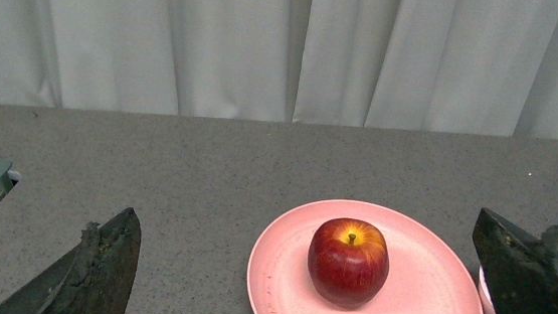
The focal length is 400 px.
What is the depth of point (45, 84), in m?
0.706
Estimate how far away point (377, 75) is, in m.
0.661
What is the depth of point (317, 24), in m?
0.597
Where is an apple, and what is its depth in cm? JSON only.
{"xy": [348, 258], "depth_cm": 35.7}
